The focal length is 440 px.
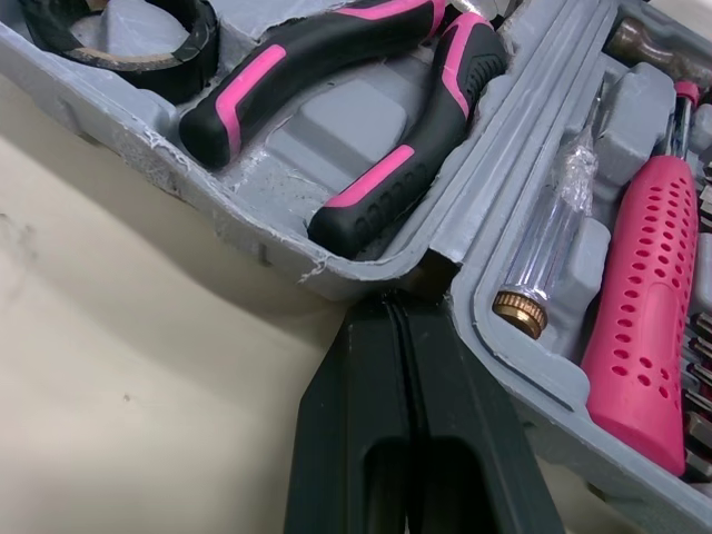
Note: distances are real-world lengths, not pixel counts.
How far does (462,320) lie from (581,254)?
0.142 feet

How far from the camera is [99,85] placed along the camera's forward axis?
0.083 m

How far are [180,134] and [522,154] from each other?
78 mm

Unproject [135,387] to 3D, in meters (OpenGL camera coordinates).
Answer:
(-0.041, -0.023, -0.081)

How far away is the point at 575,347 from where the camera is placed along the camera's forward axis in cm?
10.1

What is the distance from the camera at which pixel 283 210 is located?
3.87 inches

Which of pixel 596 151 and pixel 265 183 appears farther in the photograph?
pixel 596 151

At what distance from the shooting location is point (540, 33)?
0.140 metres

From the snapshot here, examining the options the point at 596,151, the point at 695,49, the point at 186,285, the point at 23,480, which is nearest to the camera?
the point at 23,480

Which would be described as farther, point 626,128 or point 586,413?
point 626,128

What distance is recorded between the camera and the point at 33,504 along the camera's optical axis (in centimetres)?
7.0

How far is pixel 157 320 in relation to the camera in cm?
8.7

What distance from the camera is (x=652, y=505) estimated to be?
7.5 centimetres

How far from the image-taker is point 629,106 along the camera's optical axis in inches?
5.32

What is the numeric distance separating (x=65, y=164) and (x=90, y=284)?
2.9 cm

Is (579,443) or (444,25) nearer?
(579,443)

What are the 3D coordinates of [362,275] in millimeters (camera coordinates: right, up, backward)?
(1, -1, -77)

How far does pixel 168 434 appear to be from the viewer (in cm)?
7.9

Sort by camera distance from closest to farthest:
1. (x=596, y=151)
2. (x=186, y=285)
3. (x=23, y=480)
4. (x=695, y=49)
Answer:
1. (x=23, y=480)
2. (x=186, y=285)
3. (x=596, y=151)
4. (x=695, y=49)

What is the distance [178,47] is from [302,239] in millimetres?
55

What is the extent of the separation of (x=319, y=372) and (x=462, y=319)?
0.089ft

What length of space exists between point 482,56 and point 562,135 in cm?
3.1

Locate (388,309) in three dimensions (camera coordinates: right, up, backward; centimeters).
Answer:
(0.6, -0.8, -7.8)
